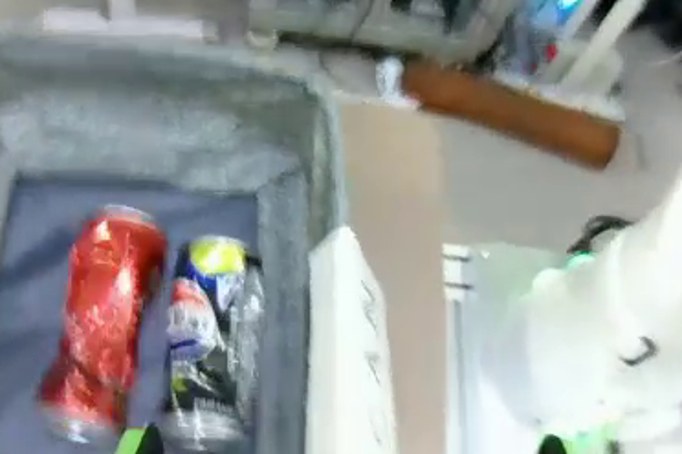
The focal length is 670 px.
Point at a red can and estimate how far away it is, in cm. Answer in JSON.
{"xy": [103, 321], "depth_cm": 35.0}
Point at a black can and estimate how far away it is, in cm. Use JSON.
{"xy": [213, 341], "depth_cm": 36.5}
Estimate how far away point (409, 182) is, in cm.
49.3
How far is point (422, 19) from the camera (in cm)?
159.5
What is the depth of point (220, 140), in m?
0.435
